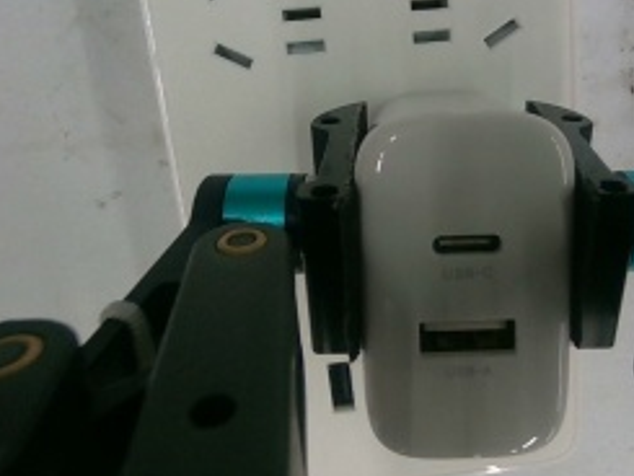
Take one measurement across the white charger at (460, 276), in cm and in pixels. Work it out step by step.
Actual span ≈ 3.1 cm
Edges: (366, 276), (568, 276)
Apparent span = 568 - 366 = 202 px
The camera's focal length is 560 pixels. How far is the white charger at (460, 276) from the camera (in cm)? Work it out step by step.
Distance = focal length · actual span / apparent span = 560 · 3.1 / 202 = 8.6 cm
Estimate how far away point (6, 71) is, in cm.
13.6
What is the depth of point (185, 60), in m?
0.111
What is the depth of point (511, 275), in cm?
8.6
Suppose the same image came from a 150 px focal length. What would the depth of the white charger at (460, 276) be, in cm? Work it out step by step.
Distance = focal length · actual span / apparent span = 150 · 3.1 / 202 = 2.3 cm
